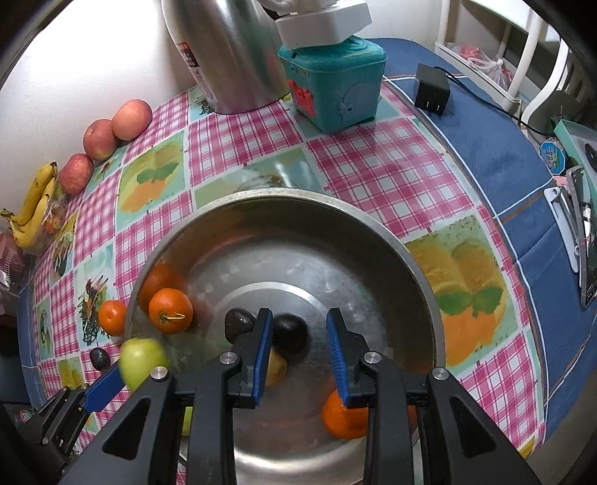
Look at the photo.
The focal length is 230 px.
From the viewpoint of this photo, the black charger seen at column 433, row 93 is seventeen centimetres away.
The depth at the steel bowl seen at column 298, row 231 is sixteen centimetres.
In camera coordinates, pixel column 295, row 272 has a depth of seventeen centimetres.
In this image, the depth of pixel column 378, row 90 is roughly sixteen centimetres.
In the real scene, the black charger seen at column 433, row 93 and the steel bowl seen at column 298, row 231 are separated by twenty-two centimetres, point to point.
The camera is separated from pixel column 308, row 287 by sixteen centimetres.
The z-distance from the camera to pixel column 117, row 135 is twenty-five centimetres.
